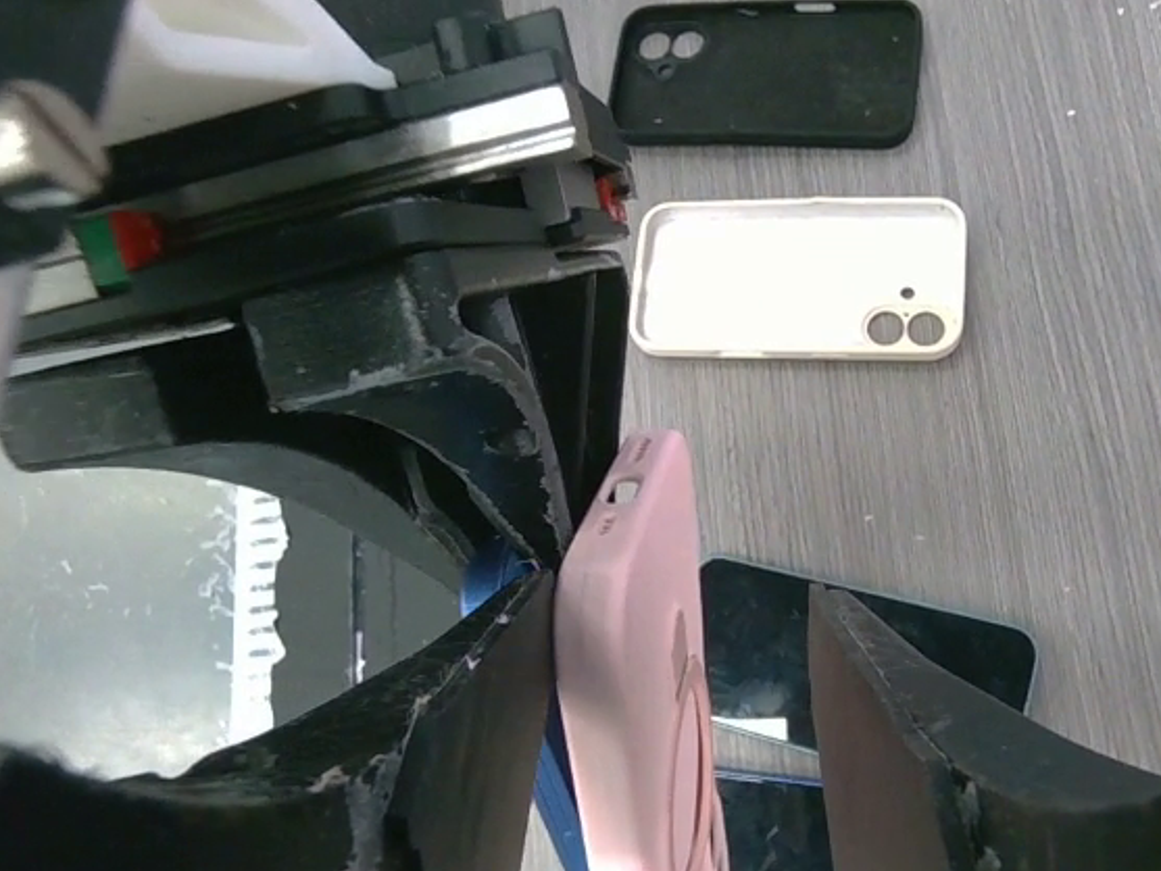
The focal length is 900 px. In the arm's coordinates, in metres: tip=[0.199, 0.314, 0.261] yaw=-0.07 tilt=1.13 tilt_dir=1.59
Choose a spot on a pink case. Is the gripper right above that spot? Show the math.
Pink case: pixel (634, 692)
Spot straight below the gripper: (799, 674)
Gap right in the image ≈ -0.008 m
Gap up in the image ≈ -0.016 m
Image right, in the arm's axes = (cos(yaw), sin(yaw)) = (cos(-0.07), sin(-0.07)) = (0.998, -0.070)
Image up, in the arm's axes = (-sin(yaw), cos(yaw)) = (0.070, 0.998)
Move = gap right × image right + gap up × image up = -0.008 × (0.998, -0.070) + (-0.016) × (0.070, 0.998) = (-0.009, -0.015) m
New position = tip + move = (0.199, 0.314) + (-0.009, -0.015) = (0.190, 0.299) m
Distance to move = √((-0.009)² + (-0.015)²) = 0.017 m
Lined up (within 0.02 m)? 0.017 < 0.02, so yes
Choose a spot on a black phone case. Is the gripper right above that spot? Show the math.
Black phone case: pixel (799, 78)
Spot straight below the gripper: (799, 674)
Gap right in the image ≈ 0.009 m
Gap up in the image ≈ 0.284 m
Image right, in the arm's axes = (cos(yaw), sin(yaw)) = (cos(-0.07), sin(-0.07)) = (0.998, -0.070)
Image up, in the arm's axes = (-sin(yaw), cos(yaw)) = (0.070, 0.998)
Move = gap right × image right + gap up × image up = 0.009 × (0.998, -0.070) + 0.284 × (0.070, 0.998) = (0.029, 0.283) m
New position = tip + move = (0.199, 0.314) + (0.029, 0.283) = (0.228, 0.597) m
Distance to move = √(0.029² + 0.283²) = 0.284 m
Lined up (within 0.02 m)? 0.284 ≥ 0.02, so no
